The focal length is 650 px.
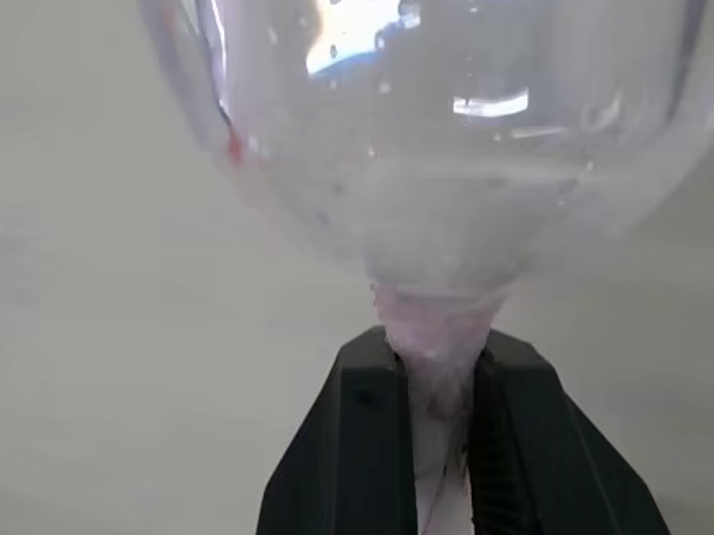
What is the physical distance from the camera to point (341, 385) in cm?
7.3

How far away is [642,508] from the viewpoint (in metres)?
0.063

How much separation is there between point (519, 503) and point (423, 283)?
26 millimetres

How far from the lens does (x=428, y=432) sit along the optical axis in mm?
82

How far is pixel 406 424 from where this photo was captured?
2.68 inches

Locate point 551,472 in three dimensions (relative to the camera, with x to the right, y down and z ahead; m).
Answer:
(0.020, 0.021, 0.065)

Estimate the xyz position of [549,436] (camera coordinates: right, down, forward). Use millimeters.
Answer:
(21, 18, 68)

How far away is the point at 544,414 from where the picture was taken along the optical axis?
7.1 cm

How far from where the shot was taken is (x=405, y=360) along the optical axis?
8.0cm

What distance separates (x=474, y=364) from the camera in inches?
3.21

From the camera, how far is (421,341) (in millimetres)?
79

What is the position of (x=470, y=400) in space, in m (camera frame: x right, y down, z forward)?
(0.015, 0.017, 0.082)

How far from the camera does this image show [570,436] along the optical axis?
69 mm
